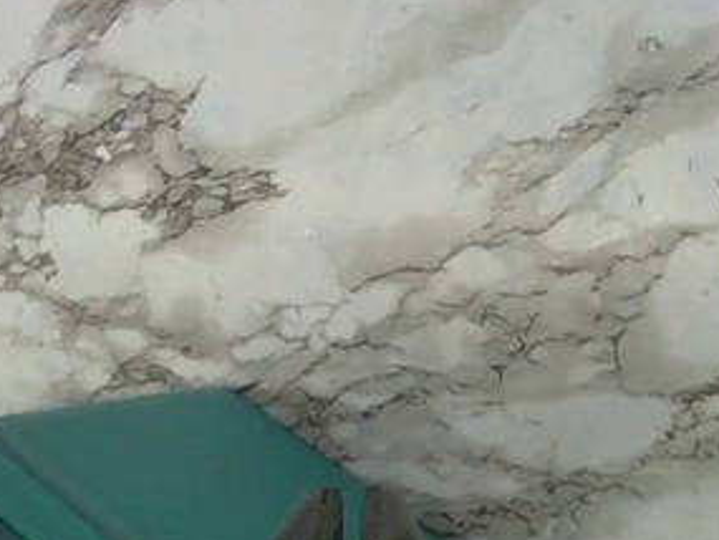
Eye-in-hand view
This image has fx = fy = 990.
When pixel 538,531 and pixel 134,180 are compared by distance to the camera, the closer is pixel 538,531.
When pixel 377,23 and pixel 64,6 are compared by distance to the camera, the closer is pixel 377,23.
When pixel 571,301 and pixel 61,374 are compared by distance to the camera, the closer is pixel 571,301.
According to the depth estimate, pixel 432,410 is 35.0 centimeters from the camera.
